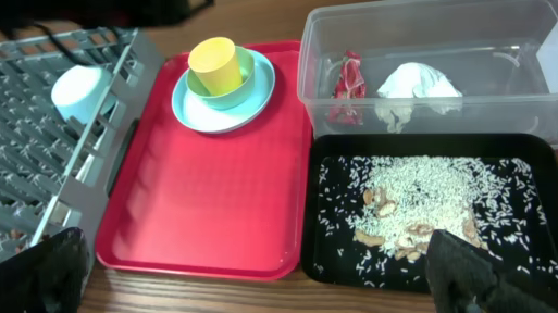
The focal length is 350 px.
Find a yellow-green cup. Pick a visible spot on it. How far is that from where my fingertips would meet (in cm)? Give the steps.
Where the fingertips would meet: pixel (255, 245), depth ≈ 9.5 cm
Yellow-green cup: pixel (212, 59), depth ≈ 54.9 cm
Ahead = object depth - fingertip depth = 54.9 - 9.5 = 45.4 cm
Right of the fingertips ≈ -6.8 cm
Down from the fingertips ≈ -12.3 cm
Distance = √(ahead² + right² + down²) = √(45.4² + (-6.8)² + (-12.3)²) = 47.5 cm
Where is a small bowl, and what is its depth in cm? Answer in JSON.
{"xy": [224, 101], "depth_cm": 56.5}
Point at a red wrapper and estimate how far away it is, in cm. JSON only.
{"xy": [350, 88], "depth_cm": 53.1}
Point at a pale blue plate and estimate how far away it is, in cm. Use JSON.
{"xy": [210, 121], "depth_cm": 58.7}
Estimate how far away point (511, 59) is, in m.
0.506
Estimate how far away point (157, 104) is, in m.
0.644
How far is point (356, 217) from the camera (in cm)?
43.1
